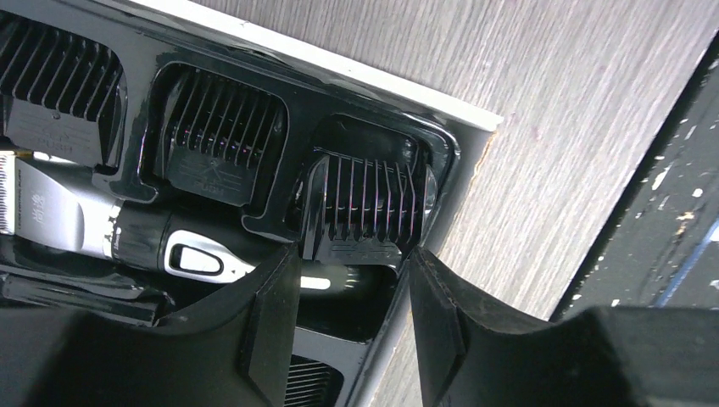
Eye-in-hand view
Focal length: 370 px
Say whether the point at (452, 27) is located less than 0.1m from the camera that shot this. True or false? False
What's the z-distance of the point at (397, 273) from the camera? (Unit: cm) 16.7
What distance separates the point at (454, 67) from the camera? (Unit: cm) 18.9
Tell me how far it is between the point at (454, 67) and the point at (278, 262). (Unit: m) 0.138
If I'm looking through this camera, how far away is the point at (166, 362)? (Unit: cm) 5.0
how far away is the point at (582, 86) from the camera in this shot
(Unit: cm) 19.7
